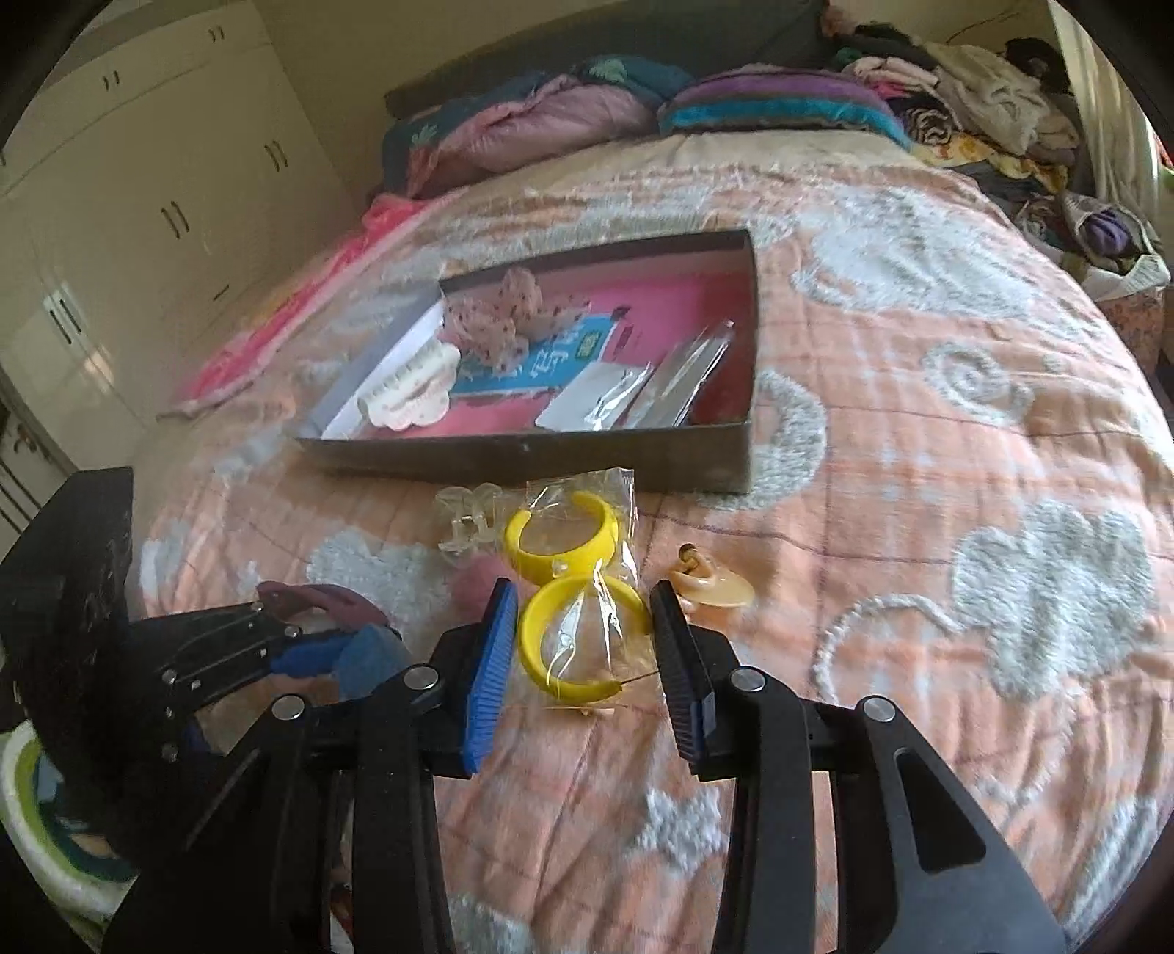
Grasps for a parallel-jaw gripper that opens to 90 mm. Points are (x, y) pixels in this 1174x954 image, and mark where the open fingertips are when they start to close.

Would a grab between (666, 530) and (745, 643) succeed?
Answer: Yes

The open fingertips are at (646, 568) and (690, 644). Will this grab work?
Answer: No

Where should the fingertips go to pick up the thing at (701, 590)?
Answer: [[668, 621], [726, 547]]

